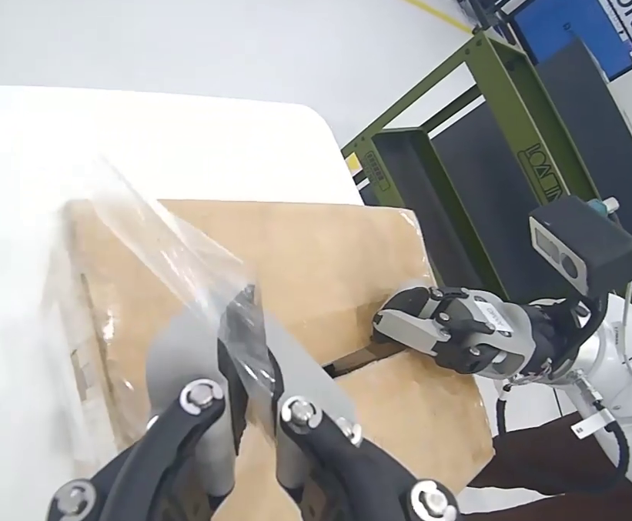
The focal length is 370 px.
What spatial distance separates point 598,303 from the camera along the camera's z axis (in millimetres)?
287

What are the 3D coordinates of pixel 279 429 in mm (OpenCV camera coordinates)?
(-8, 41, 84)

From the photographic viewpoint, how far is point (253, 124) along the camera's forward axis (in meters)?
0.522

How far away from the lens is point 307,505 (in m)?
0.080

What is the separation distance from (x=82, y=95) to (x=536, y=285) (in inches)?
51.77

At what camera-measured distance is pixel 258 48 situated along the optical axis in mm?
1703

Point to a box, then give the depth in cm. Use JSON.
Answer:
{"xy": [300, 251], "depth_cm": 28.6}

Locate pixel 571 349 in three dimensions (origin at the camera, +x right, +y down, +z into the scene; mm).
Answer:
(204, 71, 311)

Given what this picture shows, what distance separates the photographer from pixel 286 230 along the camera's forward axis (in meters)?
0.286

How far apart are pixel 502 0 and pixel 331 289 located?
5582 millimetres

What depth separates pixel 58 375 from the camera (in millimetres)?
257

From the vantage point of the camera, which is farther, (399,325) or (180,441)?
(399,325)

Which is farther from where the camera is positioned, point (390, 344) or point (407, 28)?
point (407, 28)

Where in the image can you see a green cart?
(469, 108)

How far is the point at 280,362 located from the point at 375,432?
0.180 meters

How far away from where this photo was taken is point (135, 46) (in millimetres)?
1246

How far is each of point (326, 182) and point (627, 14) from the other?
5737 mm

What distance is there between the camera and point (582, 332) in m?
0.307

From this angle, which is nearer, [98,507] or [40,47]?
[98,507]
